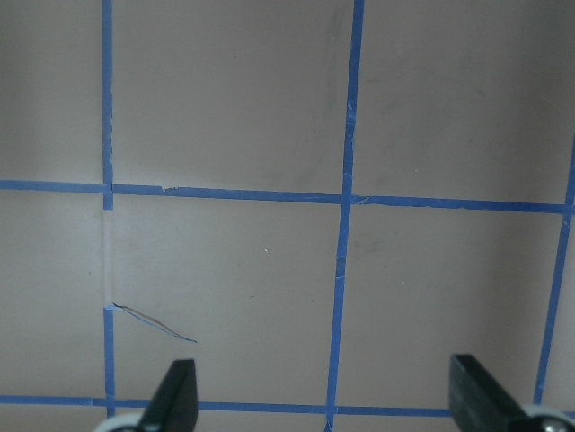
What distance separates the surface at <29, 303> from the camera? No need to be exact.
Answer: Around 44 cm.
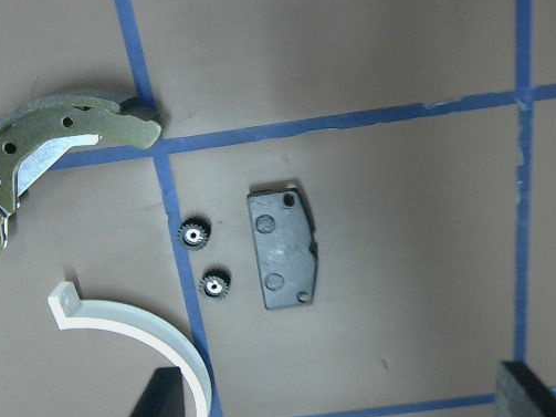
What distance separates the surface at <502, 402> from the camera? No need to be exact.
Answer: Around 14 cm.
